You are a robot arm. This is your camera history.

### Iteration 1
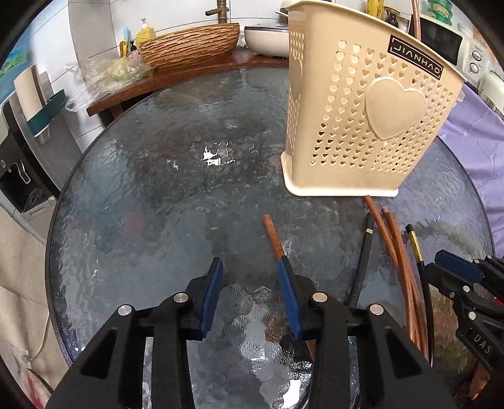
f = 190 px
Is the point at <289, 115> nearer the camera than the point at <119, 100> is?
Yes.
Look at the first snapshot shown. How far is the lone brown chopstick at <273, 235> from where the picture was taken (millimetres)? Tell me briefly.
I'd say 150 millimeters.
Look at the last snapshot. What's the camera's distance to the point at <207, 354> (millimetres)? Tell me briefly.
I'd say 103 millimeters.

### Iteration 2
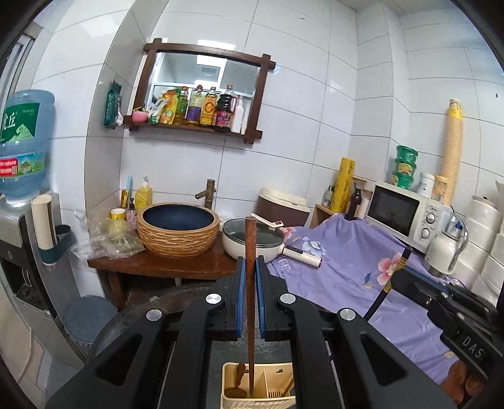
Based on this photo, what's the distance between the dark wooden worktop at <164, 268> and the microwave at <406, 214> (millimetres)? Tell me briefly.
Around 1119 millimeters.

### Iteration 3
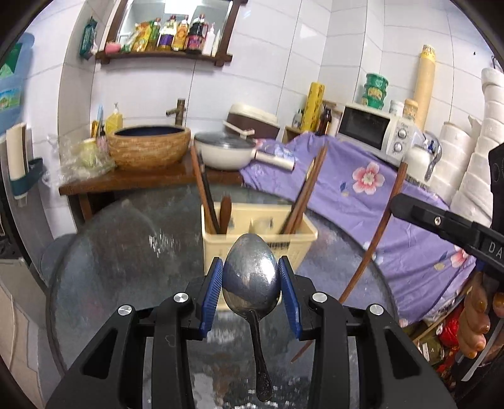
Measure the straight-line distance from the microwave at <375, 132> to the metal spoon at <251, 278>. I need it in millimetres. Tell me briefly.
Somewhere around 1032 millimeters.
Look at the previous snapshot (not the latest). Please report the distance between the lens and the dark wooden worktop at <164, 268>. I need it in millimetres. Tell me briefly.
Its depth is about 675 millimeters.
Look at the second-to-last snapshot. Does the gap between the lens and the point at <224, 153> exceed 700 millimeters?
Yes.
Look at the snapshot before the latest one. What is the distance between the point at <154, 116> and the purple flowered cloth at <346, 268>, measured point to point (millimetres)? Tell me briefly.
That's roughly 1192 millimeters.
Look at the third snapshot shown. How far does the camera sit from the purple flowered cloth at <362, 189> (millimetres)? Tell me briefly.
Somewhere near 773 millimeters.
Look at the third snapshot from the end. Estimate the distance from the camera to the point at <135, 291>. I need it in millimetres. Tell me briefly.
Roughly 126 millimeters.
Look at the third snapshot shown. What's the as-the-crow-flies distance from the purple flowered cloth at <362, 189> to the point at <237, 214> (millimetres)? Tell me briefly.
Straight line: 734 millimeters.
